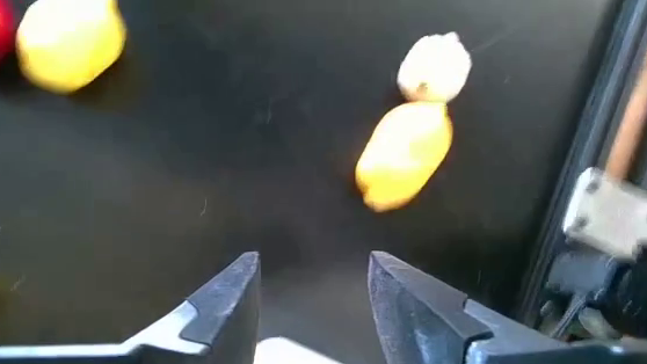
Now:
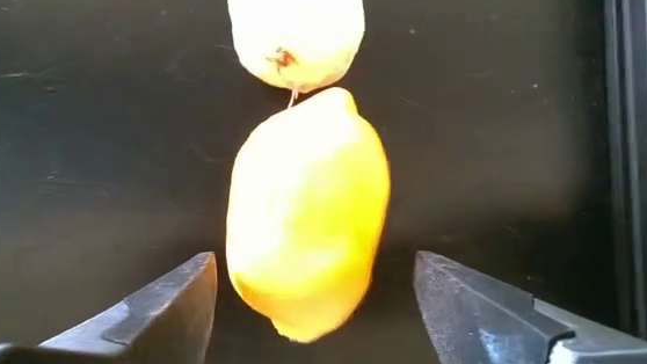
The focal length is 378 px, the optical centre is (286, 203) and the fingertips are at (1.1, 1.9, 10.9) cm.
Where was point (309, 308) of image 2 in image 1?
[390, 183]
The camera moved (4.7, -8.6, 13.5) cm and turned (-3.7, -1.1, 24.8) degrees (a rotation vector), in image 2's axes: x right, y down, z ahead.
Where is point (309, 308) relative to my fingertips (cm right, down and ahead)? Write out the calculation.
Same point in image 1: (390, 183)
Lens distortion: small
With the camera's turn undone = (390, 183) rotated by (3.7, 1.1, -24.8) degrees = (375, 115)
Parallax in y = 115 − 308 = -193 px
Pixels from centre = 115 − 203 = -88 px
Depth = (focal length × move down − pixels from centre × move ahead) / parallax = (378 × (-8.6) − (-88) × 13.5) / (-193) = (-3250.8 − (-1188)) / (-193) = -2062.8 / (-193) = 10.7 cm
Right of the camera = (x − centre x) × depth / focal length = (309 − 286) × 10.7 / 378 = 0.7 cm
Down from the camera = (y − centre y) × depth / focal length = (308 − 203) × 10.7 / 378 = 3.0 cm
From the fingertips = (right, down, depth) − fingertips = (0.7, 3.0, 10.7) − (1.1, 1.9, 10.9) = (-0.4, 1.1, -0.2) cm
Between the fingers? yes
